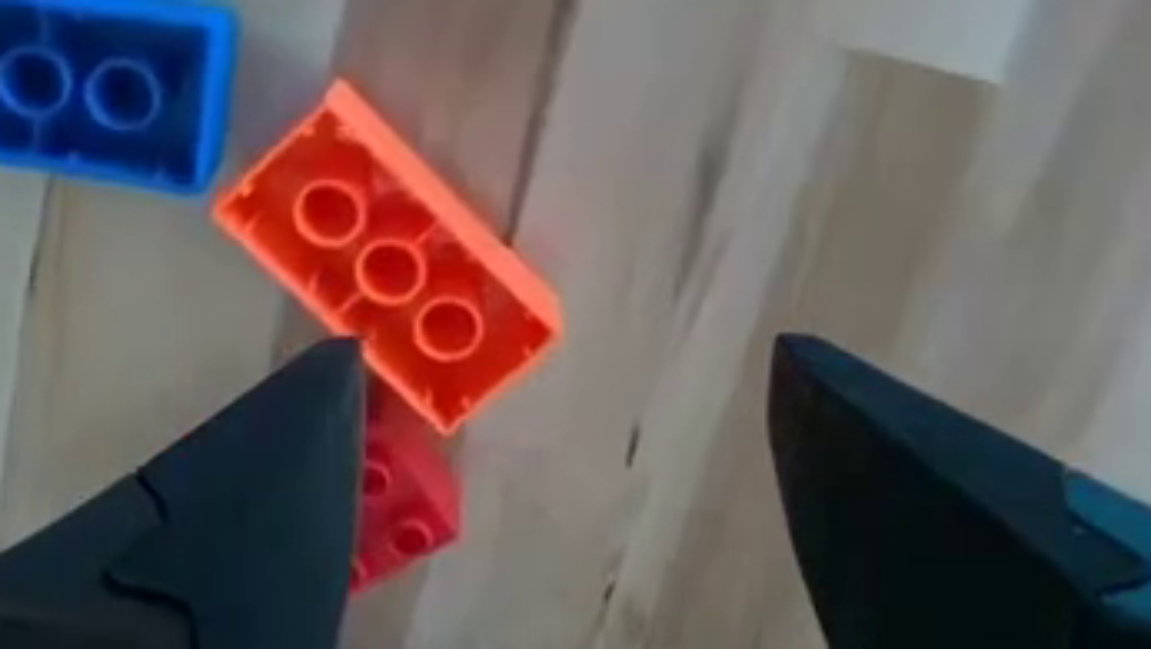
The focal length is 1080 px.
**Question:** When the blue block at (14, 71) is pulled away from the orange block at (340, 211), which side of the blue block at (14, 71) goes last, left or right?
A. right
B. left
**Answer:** A

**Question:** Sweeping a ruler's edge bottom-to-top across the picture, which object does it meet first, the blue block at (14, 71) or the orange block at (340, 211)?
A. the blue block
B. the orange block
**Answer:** B

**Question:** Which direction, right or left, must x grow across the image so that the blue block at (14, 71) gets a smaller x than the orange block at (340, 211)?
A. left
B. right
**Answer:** B

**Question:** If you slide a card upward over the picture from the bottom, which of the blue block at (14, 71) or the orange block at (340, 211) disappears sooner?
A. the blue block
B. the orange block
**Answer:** B

